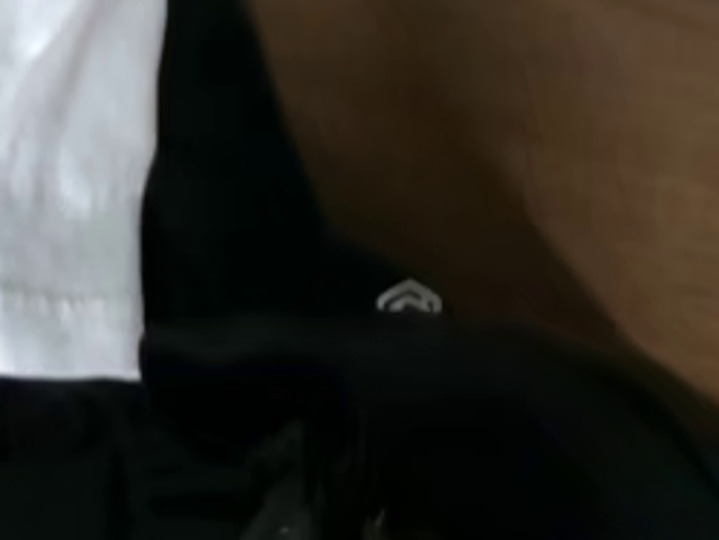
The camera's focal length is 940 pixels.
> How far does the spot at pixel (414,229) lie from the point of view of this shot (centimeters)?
27.0 cm
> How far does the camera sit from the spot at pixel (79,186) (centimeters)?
22.9 cm
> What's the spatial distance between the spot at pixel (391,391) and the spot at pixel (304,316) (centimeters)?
3.0 cm
